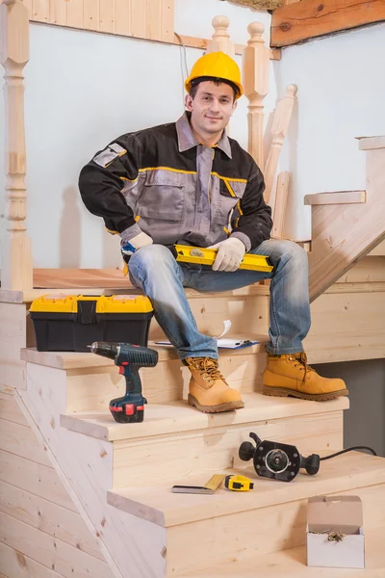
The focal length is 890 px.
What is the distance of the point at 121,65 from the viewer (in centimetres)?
369

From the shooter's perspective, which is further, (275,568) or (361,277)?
(361,277)

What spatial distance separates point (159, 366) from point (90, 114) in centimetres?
136

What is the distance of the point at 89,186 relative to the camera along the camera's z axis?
271cm

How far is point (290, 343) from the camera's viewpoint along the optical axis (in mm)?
2838

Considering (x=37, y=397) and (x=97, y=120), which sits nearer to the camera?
(x=37, y=397)

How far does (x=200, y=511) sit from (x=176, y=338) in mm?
589

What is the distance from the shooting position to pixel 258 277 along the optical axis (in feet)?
9.68

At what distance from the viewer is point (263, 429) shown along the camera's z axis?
266 centimetres

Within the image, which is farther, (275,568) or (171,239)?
(171,239)

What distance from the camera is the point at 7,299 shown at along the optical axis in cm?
277

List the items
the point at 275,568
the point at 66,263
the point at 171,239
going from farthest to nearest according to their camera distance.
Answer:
1. the point at 66,263
2. the point at 171,239
3. the point at 275,568

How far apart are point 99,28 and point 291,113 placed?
99 centimetres

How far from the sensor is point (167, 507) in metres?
2.18

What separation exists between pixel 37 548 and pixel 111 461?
1.88ft

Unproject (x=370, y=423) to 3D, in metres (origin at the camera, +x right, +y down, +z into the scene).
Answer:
(0.84, 0.63, 4.20)

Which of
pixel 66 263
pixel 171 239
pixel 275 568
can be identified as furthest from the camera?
pixel 66 263

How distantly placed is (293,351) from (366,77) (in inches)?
59.9

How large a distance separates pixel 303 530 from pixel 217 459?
31 centimetres

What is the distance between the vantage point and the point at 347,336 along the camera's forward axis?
146 inches

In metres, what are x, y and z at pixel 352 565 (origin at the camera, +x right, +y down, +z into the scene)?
(0.41, 0.71, 2.29)

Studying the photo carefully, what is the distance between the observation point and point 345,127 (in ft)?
12.8

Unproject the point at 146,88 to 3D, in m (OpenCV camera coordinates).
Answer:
(-0.19, -0.85, 3.78)
